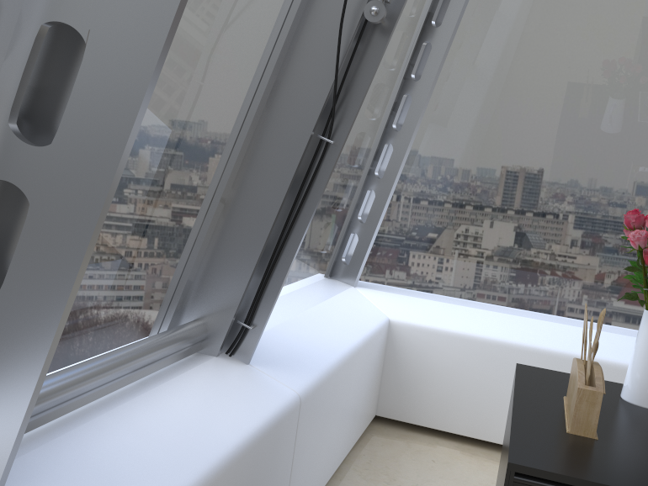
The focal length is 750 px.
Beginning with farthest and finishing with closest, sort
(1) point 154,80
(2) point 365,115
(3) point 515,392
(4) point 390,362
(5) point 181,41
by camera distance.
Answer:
(4) point 390,362
(2) point 365,115
(3) point 515,392
(5) point 181,41
(1) point 154,80

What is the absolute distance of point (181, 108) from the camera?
204 centimetres

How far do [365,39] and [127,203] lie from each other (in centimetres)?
101

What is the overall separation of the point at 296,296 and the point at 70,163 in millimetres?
2796

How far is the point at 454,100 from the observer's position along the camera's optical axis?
4.29m

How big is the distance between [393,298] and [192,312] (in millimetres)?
2091

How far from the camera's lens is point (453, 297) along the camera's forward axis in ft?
15.4

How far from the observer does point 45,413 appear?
178 cm

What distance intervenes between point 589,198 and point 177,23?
3474 millimetres

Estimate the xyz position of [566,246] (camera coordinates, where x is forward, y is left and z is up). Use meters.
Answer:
(4.37, -1.41, -0.02)

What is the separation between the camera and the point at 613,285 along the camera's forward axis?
436 cm

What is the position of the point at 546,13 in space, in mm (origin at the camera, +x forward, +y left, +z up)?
(3985, -1176, 1212)

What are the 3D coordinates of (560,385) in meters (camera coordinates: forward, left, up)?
(2.39, -0.75, -0.45)

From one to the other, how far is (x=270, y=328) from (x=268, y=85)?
114 centimetres

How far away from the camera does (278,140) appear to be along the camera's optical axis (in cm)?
251

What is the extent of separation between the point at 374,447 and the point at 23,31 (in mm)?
3164

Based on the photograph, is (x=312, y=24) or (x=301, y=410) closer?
(x=312, y=24)

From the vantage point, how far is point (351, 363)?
3414 millimetres

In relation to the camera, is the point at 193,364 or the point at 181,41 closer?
the point at 181,41

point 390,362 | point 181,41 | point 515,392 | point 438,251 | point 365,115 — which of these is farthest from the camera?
point 438,251

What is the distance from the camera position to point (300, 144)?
8.17 ft

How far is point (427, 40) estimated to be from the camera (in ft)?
13.6

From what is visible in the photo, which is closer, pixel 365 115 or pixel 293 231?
pixel 293 231
